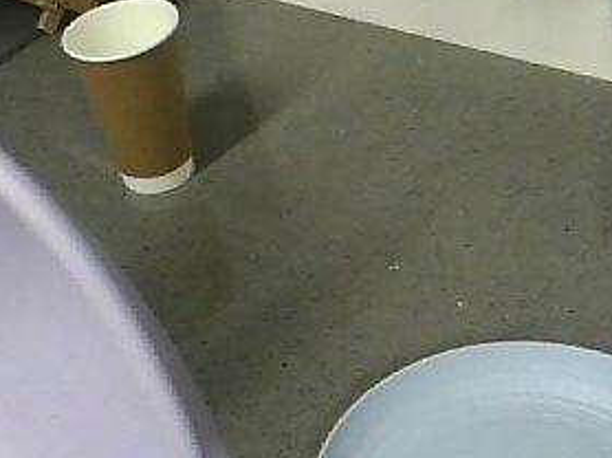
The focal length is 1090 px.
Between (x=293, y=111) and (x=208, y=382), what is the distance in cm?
31.0

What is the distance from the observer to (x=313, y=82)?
95.1 centimetres

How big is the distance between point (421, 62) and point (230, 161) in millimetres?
196

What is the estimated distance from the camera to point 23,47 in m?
1.08

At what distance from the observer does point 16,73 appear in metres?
1.04

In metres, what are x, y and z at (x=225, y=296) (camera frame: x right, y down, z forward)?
(-0.056, 0.046, 0.744)

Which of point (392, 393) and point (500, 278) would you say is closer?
point (392, 393)

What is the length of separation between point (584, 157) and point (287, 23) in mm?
345

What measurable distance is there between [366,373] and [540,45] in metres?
0.37

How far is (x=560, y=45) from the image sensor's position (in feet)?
2.95

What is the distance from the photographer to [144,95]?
0.79 metres

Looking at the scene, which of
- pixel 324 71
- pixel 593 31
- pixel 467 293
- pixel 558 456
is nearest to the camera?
pixel 558 456

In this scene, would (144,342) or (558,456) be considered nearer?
(144,342)

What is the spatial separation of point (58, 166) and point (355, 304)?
1.035 ft

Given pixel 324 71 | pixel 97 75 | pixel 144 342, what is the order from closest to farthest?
pixel 144 342 → pixel 97 75 → pixel 324 71

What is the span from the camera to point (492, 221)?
769mm

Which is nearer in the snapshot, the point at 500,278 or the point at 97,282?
the point at 97,282

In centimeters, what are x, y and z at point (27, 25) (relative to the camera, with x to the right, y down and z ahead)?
(-28.4, -20.8, 111.3)

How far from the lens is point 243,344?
70.5 cm

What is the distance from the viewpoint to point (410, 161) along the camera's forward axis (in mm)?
838

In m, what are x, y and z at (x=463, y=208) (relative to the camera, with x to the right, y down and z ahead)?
(0.110, -0.015, 0.784)

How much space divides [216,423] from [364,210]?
0.22 meters

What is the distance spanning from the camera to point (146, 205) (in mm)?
839
